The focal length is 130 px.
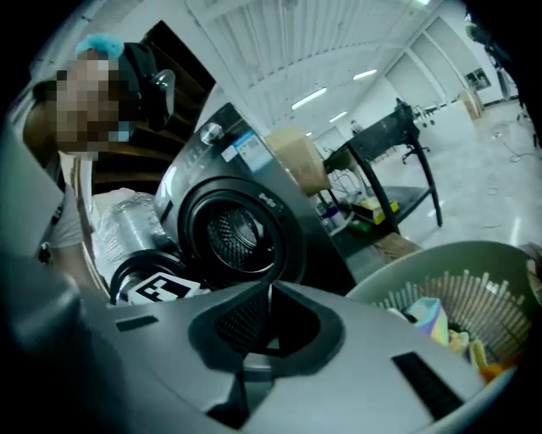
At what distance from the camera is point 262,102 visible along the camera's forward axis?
233.3 cm

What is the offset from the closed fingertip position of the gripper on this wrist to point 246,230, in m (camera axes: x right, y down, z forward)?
(-0.180, 0.033, 0.789)

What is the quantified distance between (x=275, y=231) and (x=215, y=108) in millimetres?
2078

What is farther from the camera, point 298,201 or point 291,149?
point 291,149

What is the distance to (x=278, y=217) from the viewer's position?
35.6 centimetres

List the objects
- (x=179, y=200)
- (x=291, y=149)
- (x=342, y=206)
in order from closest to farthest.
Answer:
(x=179, y=200) → (x=291, y=149) → (x=342, y=206)

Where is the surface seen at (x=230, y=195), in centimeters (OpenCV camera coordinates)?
(-12.4, -7.0, 36.7)

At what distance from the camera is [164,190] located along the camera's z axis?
418mm

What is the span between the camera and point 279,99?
8.116 feet

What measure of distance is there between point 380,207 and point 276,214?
0.66m

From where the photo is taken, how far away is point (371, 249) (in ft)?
1.90

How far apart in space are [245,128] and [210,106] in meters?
1.91

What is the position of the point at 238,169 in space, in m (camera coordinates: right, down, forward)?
(-0.092, -0.135, 0.327)

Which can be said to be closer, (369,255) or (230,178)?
(230,178)

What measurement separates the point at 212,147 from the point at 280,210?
0.903ft

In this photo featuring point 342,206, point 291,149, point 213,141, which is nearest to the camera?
point 213,141

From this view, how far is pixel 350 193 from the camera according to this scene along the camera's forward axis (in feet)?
3.34

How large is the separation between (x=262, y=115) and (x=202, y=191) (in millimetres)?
3501

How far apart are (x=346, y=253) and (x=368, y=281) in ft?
1.98

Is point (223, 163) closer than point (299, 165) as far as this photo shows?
Yes

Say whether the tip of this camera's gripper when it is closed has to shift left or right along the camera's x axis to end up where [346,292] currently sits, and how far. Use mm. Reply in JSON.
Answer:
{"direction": "right", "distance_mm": 267}

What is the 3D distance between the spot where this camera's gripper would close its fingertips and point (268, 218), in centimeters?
26.2

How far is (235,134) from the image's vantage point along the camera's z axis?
1.012 ft

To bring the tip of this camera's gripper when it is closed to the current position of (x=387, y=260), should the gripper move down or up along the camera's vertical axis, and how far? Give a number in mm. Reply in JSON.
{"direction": "down", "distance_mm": 136}

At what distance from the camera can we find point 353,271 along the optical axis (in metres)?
0.55

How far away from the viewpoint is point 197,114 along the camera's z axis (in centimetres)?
133.1

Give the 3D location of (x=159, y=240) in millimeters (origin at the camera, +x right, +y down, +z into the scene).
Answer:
(-611, 116, 558)
